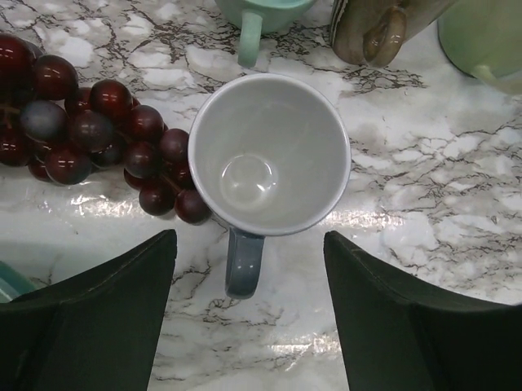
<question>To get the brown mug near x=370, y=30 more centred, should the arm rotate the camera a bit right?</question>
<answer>Yes</answer>
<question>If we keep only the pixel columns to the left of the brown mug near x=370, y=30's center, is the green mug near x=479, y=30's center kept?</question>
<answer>No</answer>
